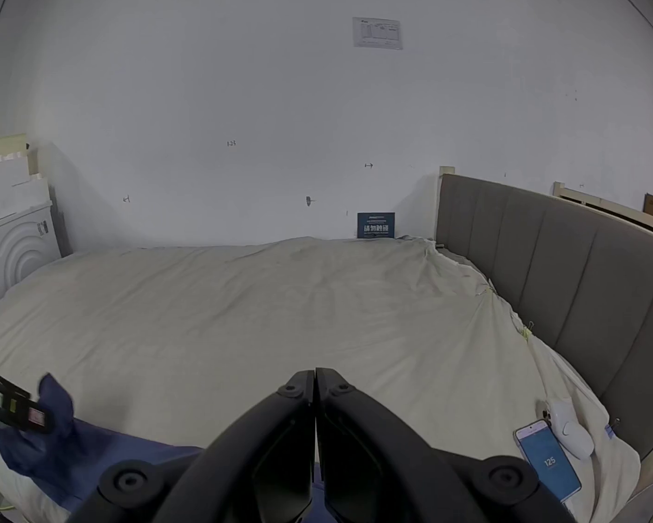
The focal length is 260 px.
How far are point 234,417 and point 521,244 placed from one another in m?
0.717

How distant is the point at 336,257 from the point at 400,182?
497 mm

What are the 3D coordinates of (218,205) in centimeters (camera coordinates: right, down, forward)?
(-50.8, -26.4, 116.0)

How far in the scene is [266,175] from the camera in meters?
1.120

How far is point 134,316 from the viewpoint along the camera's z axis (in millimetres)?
586

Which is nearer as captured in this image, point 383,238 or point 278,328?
point 278,328

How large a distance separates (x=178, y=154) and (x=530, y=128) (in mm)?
1826

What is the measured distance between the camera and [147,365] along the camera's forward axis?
0.438 meters

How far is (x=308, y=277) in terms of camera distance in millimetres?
808

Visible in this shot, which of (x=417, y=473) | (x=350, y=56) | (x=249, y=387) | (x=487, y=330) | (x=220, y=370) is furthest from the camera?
(x=350, y=56)

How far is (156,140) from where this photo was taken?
3.353ft

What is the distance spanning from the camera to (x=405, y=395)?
15.41 inches

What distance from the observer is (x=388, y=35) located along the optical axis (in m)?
0.879

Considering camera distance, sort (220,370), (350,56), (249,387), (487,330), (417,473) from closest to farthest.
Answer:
(417,473) < (249,387) < (220,370) < (487,330) < (350,56)

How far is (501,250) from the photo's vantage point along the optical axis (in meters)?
0.627

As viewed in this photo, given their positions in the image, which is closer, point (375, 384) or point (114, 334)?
point (375, 384)

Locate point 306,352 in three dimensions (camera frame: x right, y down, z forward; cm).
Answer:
(-3.8, 18.0, 50.4)

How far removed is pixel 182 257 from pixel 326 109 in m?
0.885

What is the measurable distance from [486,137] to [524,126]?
280 millimetres

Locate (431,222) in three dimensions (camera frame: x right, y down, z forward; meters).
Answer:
(0.515, -0.188, 1.220)

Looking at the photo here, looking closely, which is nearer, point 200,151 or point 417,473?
point 417,473

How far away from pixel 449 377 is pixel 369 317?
23.7 centimetres

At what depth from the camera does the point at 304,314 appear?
62.2 centimetres
